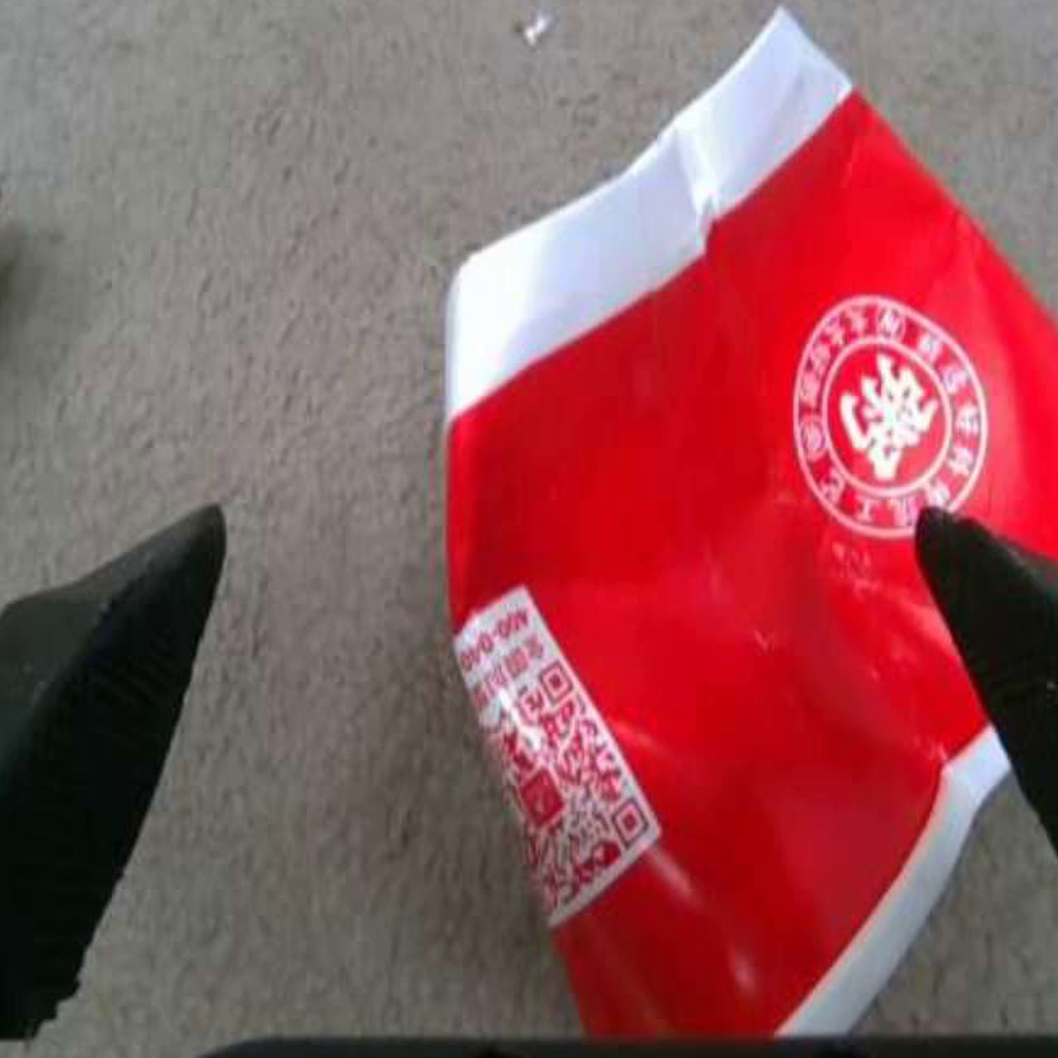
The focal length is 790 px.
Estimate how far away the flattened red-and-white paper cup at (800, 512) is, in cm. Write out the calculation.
Actual span ≈ 13.3 cm
Edges: (507, 784), (1035, 296)
Apparent span = √((1035 − 507)² + (784 − 296)²) = 719 px
Depth = focal length × actual span ÷ apparent span = 790 × 13.3 ÷ 719 = 14.6 cm
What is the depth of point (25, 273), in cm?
22.2
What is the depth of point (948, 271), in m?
0.165
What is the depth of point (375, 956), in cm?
15.9
